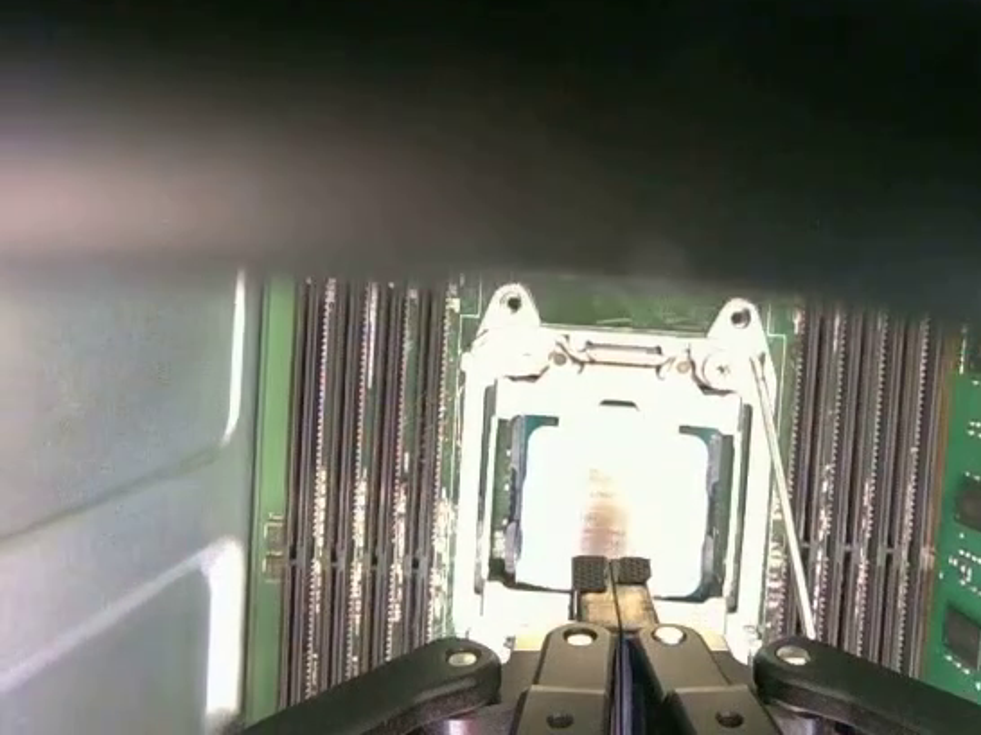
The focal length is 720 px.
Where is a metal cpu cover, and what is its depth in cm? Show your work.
Position in the image: (613, 442)
Opposite edges: (461, 464), (770, 478)
Size in pixels = √((770 − 461)² + (478 − 464)²) = 309 px
Physical size ≈ 7.5 cm
Distance from the camera = focal length × physical size / size in pixels = 720 × 7.5 / 309 = 17.5 cm
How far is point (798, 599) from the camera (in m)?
0.174
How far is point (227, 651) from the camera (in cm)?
17.7
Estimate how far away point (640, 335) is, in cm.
17.1
